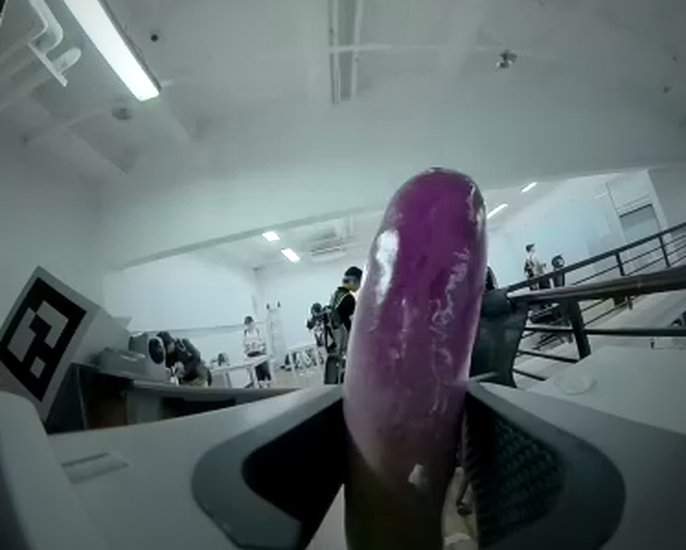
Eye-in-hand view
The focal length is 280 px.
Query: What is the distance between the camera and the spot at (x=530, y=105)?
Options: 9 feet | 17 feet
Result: 9 feet
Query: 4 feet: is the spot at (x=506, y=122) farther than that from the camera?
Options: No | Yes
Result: Yes
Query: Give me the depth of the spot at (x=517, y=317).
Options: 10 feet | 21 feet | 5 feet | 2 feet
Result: 5 feet
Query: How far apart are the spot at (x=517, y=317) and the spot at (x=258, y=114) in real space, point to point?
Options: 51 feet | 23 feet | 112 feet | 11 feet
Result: 11 feet
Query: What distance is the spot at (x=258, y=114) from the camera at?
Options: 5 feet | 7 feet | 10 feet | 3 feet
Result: 10 feet
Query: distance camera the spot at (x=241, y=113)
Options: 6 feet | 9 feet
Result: 9 feet
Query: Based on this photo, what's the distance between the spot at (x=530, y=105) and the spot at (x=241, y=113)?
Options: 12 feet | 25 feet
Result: 12 feet
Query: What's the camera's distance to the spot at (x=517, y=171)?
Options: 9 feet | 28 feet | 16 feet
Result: 9 feet
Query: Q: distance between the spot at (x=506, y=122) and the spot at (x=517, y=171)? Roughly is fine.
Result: 2 feet
